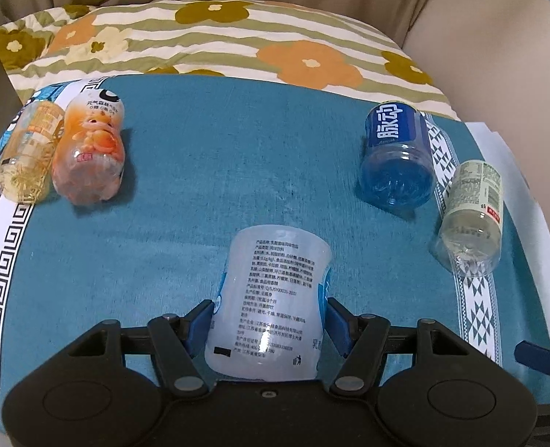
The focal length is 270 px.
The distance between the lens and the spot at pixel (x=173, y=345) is 7.7 cm.
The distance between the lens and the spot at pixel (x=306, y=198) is 22.4 cm.
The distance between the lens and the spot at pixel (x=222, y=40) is 66.1 cm.
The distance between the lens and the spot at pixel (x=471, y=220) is 18.7 cm.
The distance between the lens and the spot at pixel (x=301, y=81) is 61.7 cm.
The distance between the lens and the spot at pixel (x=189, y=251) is 18.7 cm.
